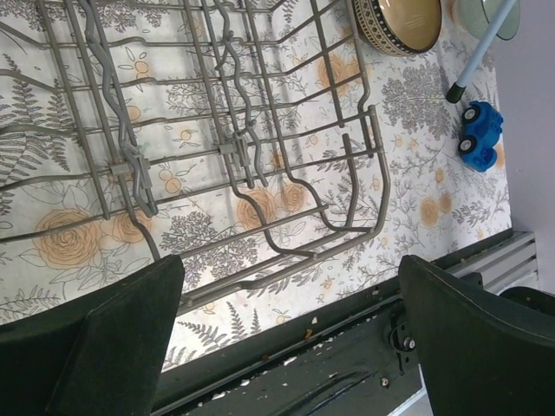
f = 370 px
Prompt: How far ahead of the fingertips is the flower located at (68,247), measured along the gripper's pointing direction?
Response: Around 5.9 cm.

Prompt: How should I move, left or right, to get my gripper in line with the flower located at (68,247)?
Response: Left.

